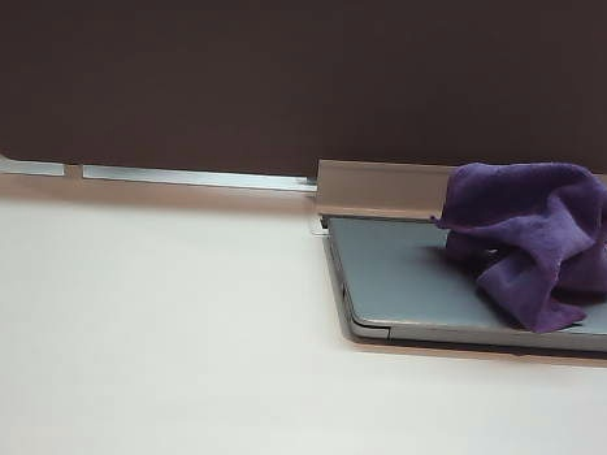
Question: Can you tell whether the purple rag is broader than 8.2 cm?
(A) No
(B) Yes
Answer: (B)

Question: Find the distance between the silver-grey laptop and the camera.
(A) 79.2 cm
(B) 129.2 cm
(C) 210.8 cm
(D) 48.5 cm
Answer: (D)

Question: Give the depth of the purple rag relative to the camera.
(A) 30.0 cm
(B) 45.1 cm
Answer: (B)

